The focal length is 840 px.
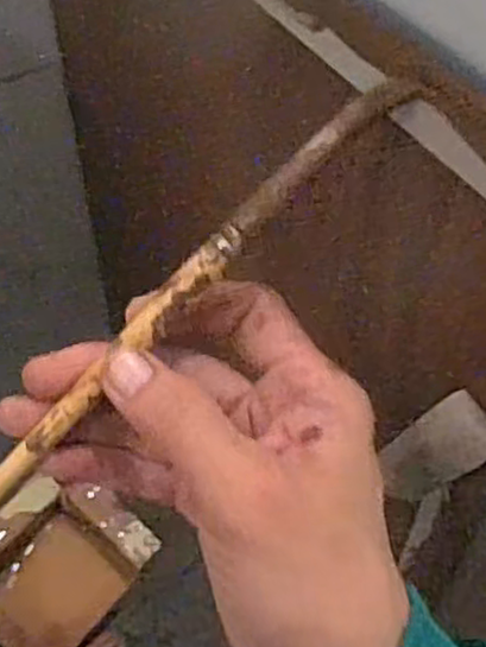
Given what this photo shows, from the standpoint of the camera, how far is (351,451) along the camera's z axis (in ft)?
0.834

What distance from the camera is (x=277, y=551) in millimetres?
233

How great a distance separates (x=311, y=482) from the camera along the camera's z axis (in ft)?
0.801

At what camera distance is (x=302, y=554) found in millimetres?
235

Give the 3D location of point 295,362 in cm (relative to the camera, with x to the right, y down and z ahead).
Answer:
(1.6, 1.2, 26.7)

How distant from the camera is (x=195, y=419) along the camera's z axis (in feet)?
0.798

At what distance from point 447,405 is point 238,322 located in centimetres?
8.2

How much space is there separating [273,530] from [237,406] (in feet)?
0.183

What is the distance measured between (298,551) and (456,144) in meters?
0.124

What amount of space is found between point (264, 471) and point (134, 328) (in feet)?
0.206

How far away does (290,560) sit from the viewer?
234 millimetres

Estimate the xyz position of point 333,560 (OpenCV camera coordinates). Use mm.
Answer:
(24, 65, 239)

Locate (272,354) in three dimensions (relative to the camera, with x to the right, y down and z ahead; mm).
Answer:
(9, 9, 273)

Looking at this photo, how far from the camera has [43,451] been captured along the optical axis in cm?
27.5

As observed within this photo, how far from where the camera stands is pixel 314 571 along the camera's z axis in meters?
0.236

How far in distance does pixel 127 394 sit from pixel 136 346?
1.6cm

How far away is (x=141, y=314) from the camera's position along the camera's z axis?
0.266 metres
